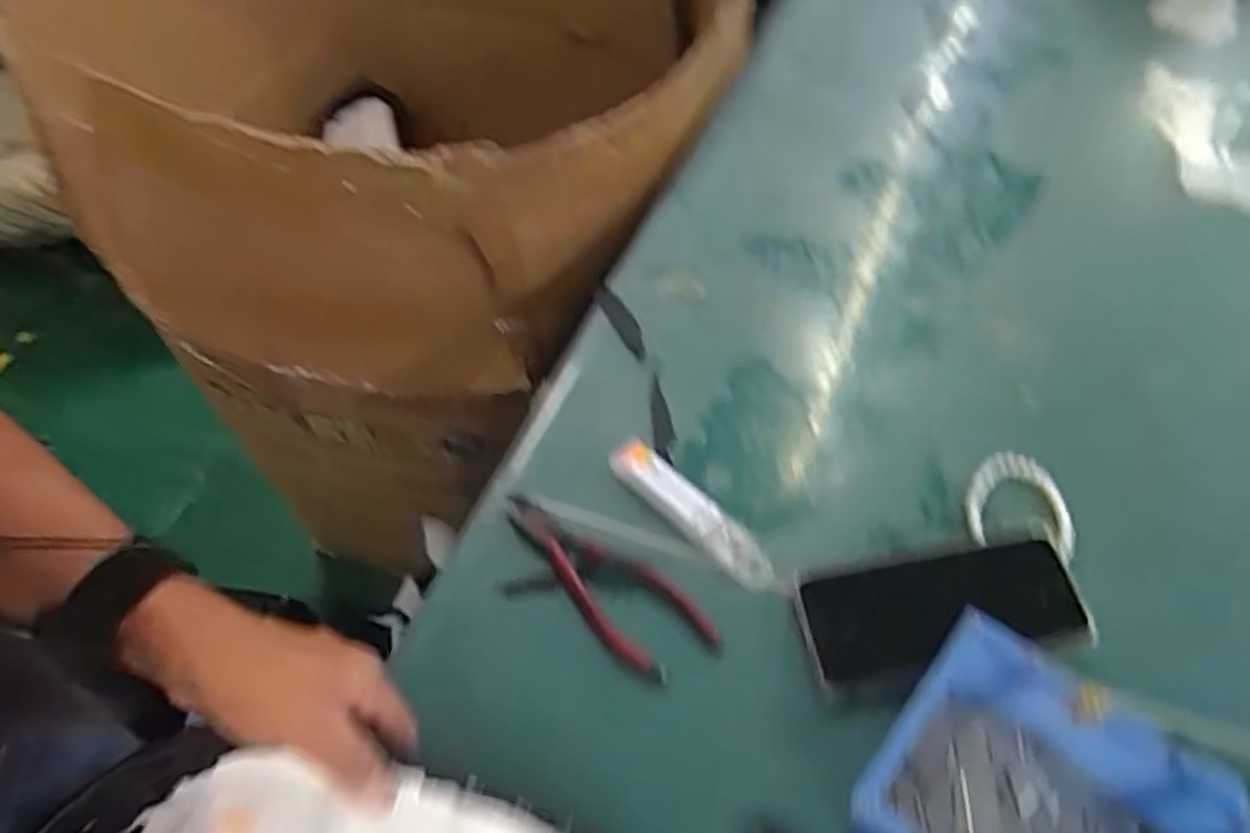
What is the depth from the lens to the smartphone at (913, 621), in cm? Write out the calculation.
Edge pixels: (804, 646), (1073, 579)
Physical span across the line of sight ≈ 16.3 cm
Span in pixels = √((1073 − 804)² + (646 − 579)²) = 277 px
Focal length ≈ 790 px
Distance from the camera = focal length × physical span ÷ span in pixels = 790 × 16.3 ÷ 277 = 46.5 cm
